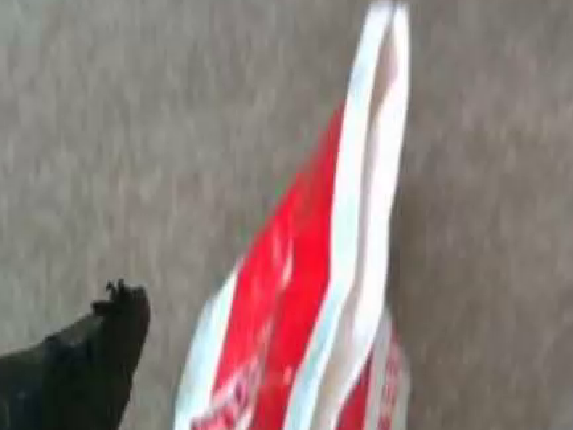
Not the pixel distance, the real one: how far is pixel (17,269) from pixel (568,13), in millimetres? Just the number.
243
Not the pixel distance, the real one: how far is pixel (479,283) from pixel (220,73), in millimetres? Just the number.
128
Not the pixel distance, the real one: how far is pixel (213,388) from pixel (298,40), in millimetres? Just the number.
123
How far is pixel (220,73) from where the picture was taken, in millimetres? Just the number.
286
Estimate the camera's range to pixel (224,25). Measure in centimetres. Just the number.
29.3
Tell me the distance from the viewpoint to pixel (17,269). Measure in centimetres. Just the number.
26.9
